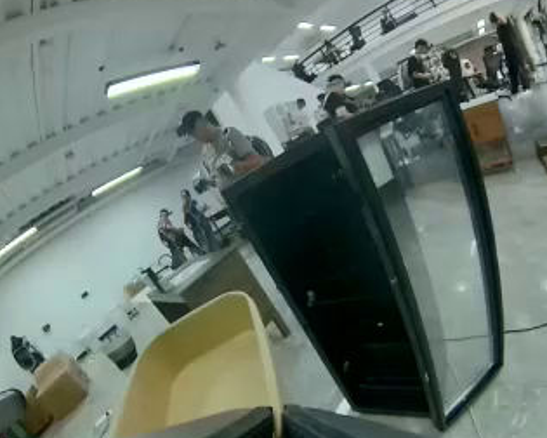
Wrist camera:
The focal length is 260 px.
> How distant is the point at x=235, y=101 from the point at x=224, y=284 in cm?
about 363.2 centimetres
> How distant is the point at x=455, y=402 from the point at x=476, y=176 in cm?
about 79.0 centimetres
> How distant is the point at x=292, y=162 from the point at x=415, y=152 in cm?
about 28.2 centimetres
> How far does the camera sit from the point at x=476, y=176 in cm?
about 60.7 centimetres
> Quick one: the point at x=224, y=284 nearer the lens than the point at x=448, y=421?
no
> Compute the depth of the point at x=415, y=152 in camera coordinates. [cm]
about 56.5 centimetres
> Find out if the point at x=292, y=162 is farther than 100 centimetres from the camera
no
